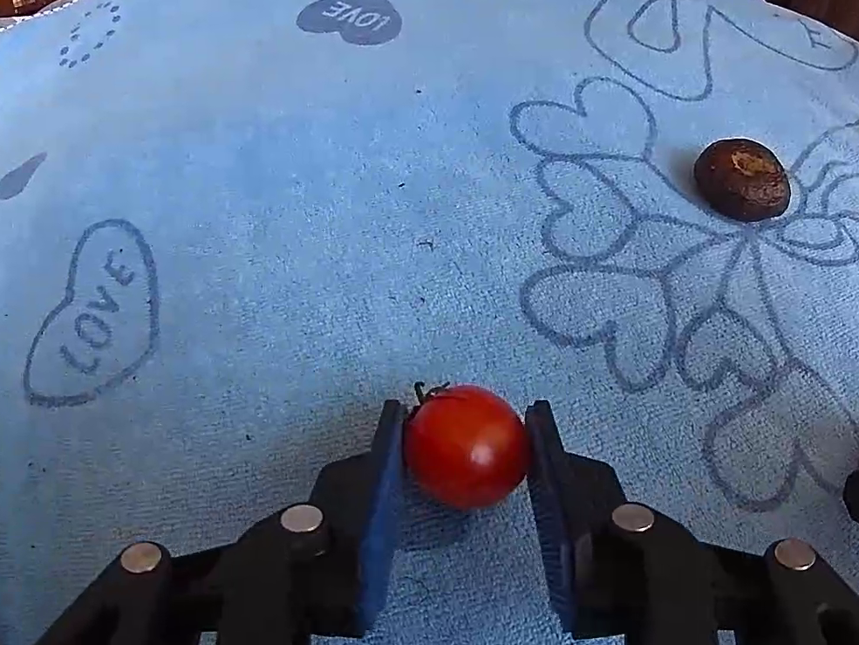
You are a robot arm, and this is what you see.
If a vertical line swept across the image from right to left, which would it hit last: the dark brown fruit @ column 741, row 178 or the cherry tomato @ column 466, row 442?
The cherry tomato.
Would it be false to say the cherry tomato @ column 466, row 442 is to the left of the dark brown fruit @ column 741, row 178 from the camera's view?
No.
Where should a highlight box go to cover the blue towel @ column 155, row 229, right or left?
Left.
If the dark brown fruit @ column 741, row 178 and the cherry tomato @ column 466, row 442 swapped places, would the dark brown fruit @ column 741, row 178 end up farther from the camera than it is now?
No.
